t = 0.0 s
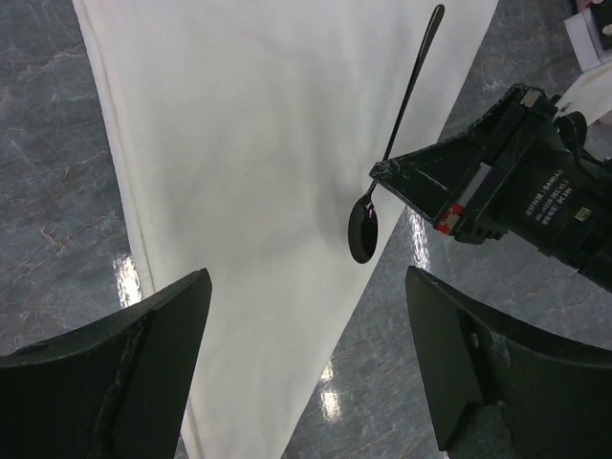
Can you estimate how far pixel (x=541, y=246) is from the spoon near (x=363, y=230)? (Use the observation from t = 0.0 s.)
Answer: Around 133 mm, point to point.
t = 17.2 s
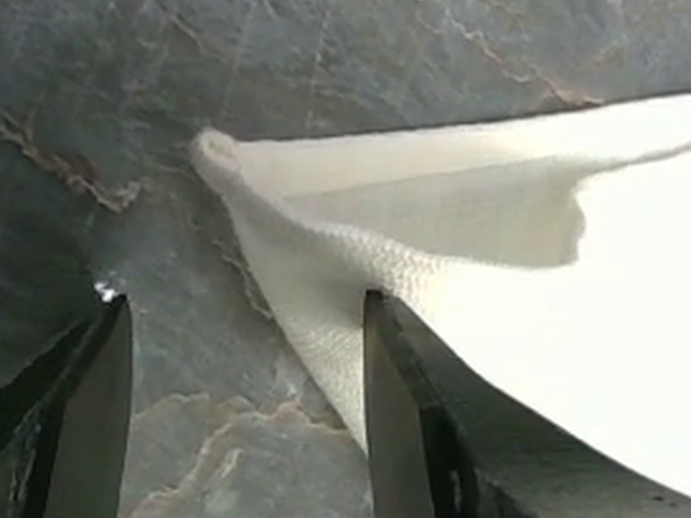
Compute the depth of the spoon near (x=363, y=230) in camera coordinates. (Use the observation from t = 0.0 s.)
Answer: About 314 mm.
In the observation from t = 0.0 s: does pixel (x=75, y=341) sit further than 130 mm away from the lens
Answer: nope
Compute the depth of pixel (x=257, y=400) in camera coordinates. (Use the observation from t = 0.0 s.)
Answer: The depth is 316 mm.
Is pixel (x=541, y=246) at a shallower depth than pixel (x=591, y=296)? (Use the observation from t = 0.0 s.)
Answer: yep
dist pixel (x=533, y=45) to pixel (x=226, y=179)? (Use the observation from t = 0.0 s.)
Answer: Straight line: 379 mm.
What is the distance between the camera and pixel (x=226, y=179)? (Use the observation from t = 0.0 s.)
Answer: Roughly 310 mm.
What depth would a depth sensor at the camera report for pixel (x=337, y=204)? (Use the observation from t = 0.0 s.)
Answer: I'd say 342 mm.
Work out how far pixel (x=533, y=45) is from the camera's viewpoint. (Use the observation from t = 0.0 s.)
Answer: Pixel (x=533, y=45) sits about 419 mm away.
